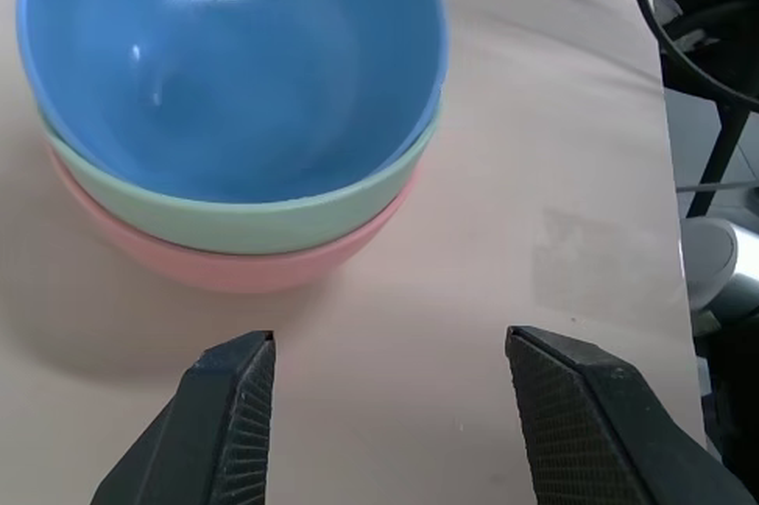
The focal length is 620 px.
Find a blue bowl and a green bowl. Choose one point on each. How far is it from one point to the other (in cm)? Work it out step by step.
Blue bowl: at (229, 50), depth ~ 25.3 cm
Green bowl: at (247, 217), depth ~ 16.6 cm
Gap in the image plane ~ 8.3 cm
Depth gap = 25.3 - 16.6 = 8.7 cm
Straight-line distance = sqrt(gap in the image plane**2 + depth gap**2) = sqrt(8.3**2 + 8.7**2) = 12.0 cm
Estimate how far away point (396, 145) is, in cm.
20.4
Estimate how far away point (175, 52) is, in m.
0.248
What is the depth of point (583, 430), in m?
0.072
